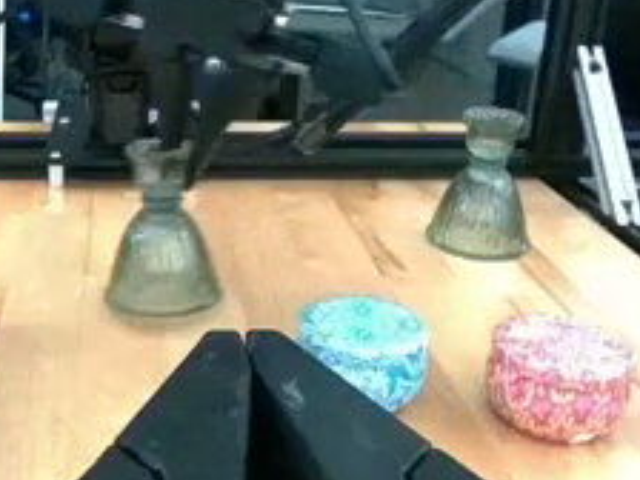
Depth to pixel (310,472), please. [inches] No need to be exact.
The depth is 3 in.
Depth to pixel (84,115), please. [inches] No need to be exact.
The depth is 29 in.
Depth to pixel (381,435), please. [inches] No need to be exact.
The depth is 3 in.
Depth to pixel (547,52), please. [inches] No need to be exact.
The depth is 31 in.
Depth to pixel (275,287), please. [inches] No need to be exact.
The depth is 23 in.
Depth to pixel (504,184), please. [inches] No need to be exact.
The depth is 26 in.
